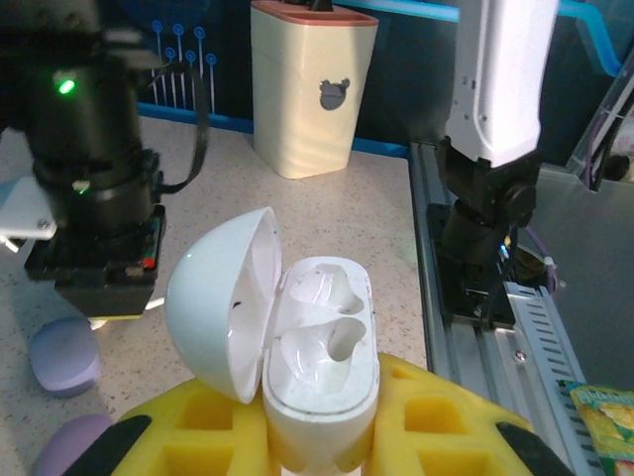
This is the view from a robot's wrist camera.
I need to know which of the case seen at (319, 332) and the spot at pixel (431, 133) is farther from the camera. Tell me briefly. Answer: The more distant is the spot at pixel (431, 133).
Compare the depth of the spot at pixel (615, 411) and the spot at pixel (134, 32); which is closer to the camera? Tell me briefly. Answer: I'd say the spot at pixel (134, 32).
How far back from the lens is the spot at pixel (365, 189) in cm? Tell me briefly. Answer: That's 54.1 cm.
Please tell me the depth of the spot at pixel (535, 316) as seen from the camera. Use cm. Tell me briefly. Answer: Somewhere near 38.2 cm.
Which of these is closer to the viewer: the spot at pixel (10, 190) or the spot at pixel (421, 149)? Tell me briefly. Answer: The nearer one is the spot at pixel (10, 190).
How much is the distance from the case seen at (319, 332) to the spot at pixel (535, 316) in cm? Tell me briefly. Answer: 38.6 cm
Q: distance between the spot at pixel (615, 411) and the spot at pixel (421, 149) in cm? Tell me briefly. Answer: Around 47.9 cm, point to point.
